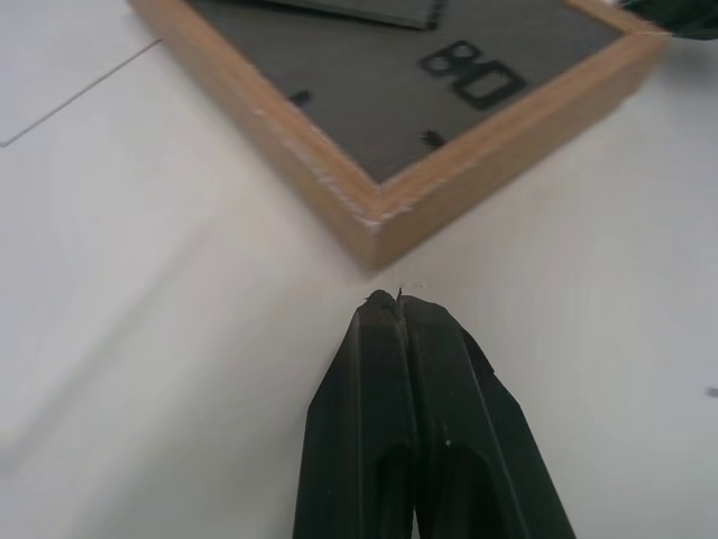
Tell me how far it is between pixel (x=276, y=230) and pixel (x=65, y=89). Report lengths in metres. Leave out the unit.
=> 0.109
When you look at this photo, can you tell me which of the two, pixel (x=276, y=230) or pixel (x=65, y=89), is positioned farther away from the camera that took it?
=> pixel (x=65, y=89)
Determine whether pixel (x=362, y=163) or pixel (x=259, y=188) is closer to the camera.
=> pixel (x=362, y=163)
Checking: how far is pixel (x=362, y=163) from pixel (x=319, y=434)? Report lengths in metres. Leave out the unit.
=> 0.069
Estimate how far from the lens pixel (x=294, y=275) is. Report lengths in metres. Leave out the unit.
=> 0.121
